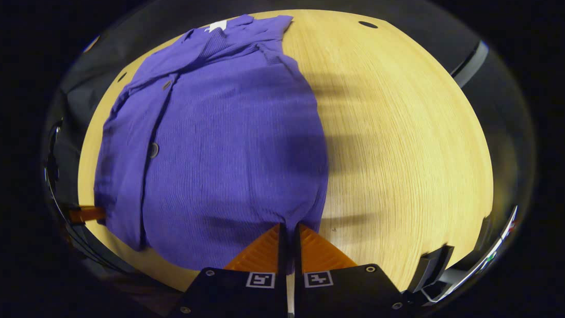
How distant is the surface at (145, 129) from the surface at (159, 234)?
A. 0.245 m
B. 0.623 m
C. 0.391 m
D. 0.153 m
D
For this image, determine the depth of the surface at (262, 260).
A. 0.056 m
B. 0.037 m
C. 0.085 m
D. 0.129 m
C
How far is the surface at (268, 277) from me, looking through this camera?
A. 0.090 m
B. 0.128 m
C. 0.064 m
C
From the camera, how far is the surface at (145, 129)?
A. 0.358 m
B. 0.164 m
B
